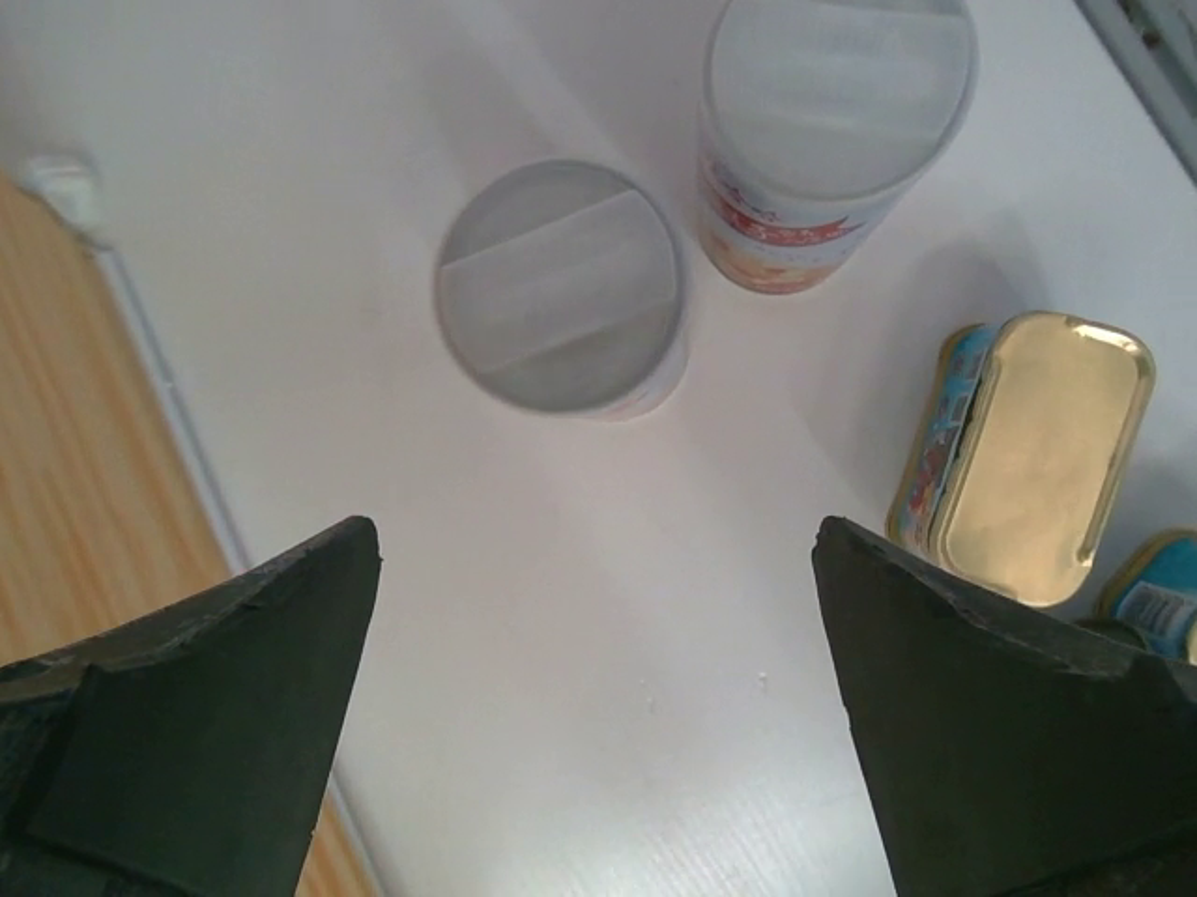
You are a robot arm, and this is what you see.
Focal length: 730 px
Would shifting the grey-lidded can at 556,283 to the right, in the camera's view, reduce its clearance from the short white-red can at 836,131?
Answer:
yes
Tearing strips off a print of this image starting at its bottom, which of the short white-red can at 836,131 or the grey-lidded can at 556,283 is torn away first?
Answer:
the grey-lidded can
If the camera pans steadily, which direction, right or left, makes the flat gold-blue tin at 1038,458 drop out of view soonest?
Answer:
left
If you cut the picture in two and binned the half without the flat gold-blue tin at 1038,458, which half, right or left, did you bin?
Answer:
left
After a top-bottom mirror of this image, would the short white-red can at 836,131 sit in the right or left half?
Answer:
right
